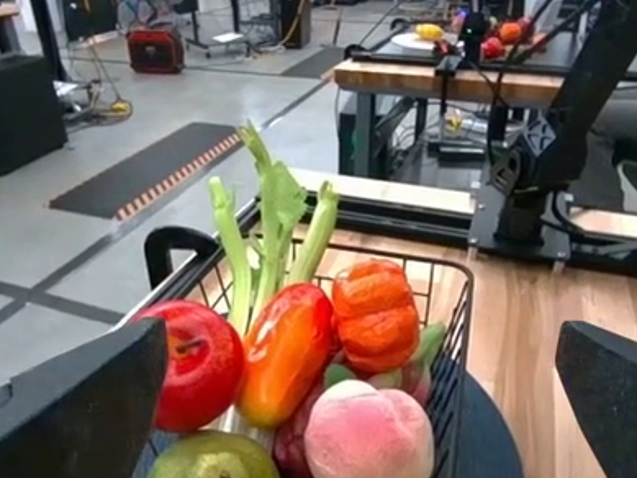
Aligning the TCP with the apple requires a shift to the left.
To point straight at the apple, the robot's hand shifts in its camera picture down.
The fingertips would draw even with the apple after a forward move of 176 mm.
